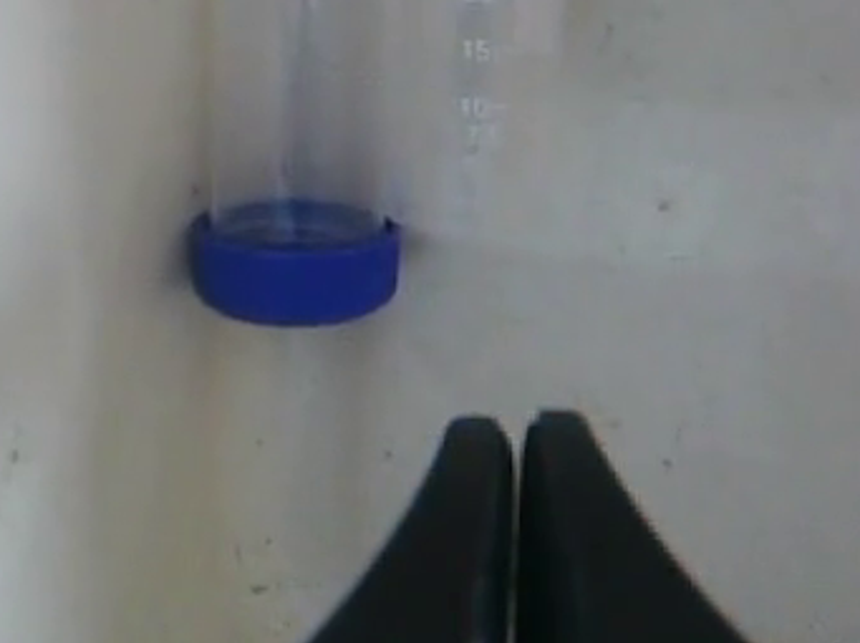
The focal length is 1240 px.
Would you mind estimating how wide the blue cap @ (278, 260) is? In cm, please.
3.5
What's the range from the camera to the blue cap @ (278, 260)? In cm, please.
20.2
